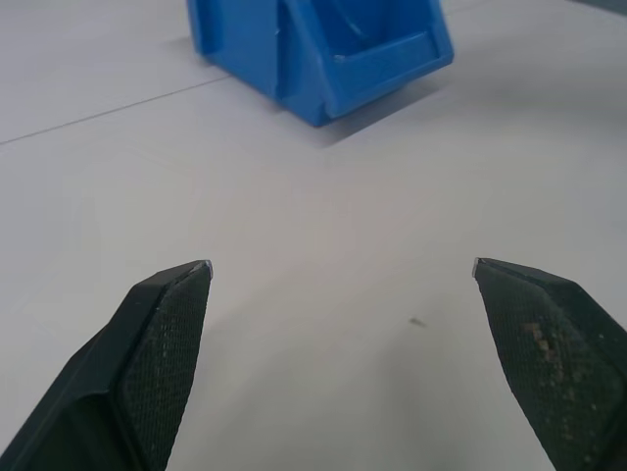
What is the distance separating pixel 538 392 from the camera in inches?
2.85

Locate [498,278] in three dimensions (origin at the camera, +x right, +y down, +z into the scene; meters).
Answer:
(0.044, 0.010, 0.092)

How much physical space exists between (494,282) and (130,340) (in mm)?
80

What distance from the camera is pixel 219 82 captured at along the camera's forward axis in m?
0.29

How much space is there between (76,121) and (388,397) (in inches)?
9.68

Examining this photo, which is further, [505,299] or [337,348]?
[337,348]

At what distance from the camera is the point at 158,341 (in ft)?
0.22

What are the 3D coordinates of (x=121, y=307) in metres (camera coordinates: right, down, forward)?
(-0.035, 0.013, 0.070)

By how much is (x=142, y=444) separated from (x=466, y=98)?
312 millimetres

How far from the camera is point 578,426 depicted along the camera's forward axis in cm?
6.2

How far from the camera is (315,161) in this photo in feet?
0.78

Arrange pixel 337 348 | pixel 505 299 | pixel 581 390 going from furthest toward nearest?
pixel 337 348, pixel 505 299, pixel 581 390

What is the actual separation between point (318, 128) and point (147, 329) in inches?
8.49

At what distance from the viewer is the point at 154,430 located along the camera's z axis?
6.6 cm

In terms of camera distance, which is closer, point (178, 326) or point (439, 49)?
point (178, 326)

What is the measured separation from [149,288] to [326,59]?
168mm

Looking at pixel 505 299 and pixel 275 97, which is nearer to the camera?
pixel 505 299

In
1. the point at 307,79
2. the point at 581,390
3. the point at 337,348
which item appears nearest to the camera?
the point at 581,390

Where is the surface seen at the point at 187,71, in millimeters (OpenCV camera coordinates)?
(-96, -128, 294)

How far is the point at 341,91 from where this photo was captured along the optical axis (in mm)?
209

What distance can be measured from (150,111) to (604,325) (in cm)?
27.3

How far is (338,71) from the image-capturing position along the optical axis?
0.21m

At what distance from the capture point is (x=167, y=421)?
0.07 m
